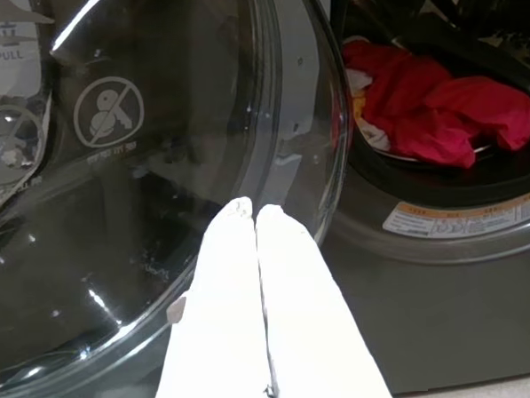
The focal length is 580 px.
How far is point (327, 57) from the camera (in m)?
0.467
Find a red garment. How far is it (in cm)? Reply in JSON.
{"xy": [435, 110], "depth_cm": 75.1}
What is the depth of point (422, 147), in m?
0.751
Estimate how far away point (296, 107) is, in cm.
46.2
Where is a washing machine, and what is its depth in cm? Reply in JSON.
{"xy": [490, 254], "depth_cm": 72.1}
